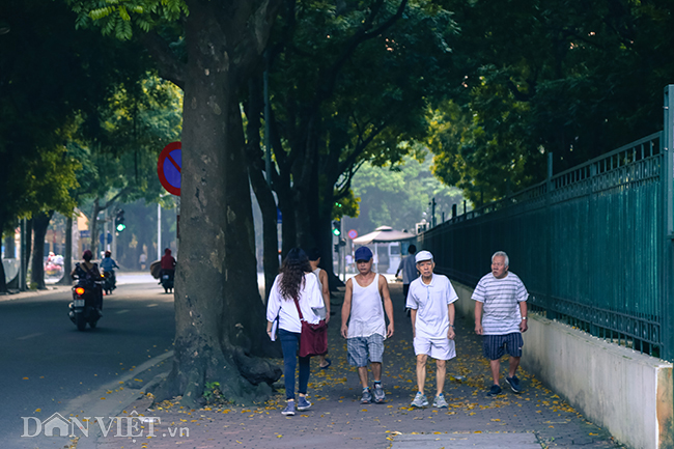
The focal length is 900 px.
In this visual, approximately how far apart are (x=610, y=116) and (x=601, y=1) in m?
2.79

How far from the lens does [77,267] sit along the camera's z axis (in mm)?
17812

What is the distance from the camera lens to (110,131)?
32844 mm

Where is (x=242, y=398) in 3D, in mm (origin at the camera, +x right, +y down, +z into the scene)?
(-983, 1806, 9320)

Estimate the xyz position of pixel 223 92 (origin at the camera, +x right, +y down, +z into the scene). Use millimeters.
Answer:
(-1265, -1467, 10016)

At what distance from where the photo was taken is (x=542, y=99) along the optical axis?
805 inches

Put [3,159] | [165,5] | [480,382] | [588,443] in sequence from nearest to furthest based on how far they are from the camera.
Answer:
[588,443]
[165,5]
[480,382]
[3,159]

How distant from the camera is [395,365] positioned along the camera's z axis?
502 inches

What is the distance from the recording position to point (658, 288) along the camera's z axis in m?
6.71

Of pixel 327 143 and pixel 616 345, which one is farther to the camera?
pixel 327 143

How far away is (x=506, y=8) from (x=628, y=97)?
2966 millimetres

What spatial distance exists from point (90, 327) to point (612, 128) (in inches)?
434

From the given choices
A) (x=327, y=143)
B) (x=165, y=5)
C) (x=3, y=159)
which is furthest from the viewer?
(x=327, y=143)

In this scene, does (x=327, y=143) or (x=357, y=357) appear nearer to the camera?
(x=357, y=357)

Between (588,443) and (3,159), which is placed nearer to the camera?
(588,443)

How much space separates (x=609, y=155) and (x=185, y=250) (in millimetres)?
4541

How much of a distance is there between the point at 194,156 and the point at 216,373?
2362 mm

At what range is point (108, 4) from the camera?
8.17 metres

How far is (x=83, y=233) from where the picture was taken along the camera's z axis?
68.9 meters

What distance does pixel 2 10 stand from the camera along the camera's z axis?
2305cm

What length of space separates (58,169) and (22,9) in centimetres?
881

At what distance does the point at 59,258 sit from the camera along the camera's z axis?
78.9 m

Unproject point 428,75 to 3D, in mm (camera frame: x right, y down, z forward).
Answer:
(2598, -4227, 25453)
